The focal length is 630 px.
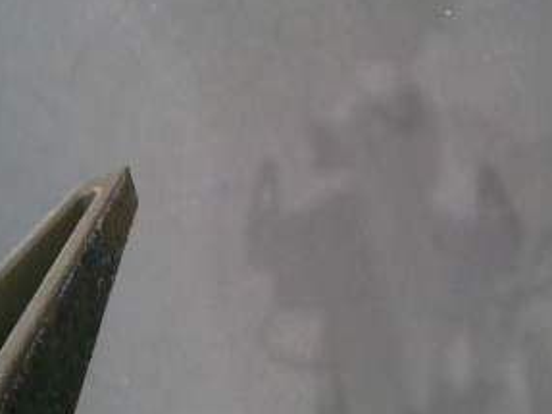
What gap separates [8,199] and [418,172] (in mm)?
208

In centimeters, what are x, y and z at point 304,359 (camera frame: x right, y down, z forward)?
(1.6, 7.9, 32.4)

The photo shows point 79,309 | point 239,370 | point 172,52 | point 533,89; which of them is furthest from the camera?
point 239,370

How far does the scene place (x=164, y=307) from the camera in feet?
1.082

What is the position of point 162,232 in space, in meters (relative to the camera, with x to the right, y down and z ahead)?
(-0.057, 0.013, 0.323)

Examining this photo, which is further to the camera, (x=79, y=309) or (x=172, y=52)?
(x=172, y=52)

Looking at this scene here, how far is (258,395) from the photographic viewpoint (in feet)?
1.086

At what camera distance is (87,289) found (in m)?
0.102

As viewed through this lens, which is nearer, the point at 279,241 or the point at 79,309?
the point at 79,309

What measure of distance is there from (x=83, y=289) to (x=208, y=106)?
8.54 inches

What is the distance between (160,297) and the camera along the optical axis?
1.080 feet

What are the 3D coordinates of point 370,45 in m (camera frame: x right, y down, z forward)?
(0.045, -0.076, 0.293)

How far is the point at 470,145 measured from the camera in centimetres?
29.4

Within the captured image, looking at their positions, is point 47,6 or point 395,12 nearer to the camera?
point 395,12

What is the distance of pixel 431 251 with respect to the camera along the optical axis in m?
0.305

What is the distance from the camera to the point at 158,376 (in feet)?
1.106

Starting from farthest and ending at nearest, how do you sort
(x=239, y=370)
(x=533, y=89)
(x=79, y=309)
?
(x=239, y=370) > (x=533, y=89) > (x=79, y=309)

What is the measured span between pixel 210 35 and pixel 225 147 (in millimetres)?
54

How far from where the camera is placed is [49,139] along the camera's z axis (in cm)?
32.1

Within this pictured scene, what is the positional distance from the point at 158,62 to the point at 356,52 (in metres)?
0.096

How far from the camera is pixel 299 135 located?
0.999 feet

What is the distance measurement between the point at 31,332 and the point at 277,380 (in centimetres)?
25.7
